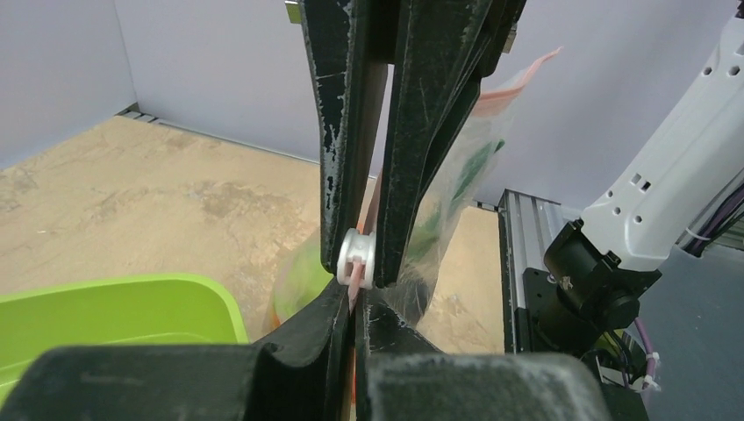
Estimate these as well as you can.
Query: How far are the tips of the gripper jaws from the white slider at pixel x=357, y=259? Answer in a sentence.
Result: Measured from the fingertips, the white slider at pixel x=357, y=259 is 4.8 centimetres away.
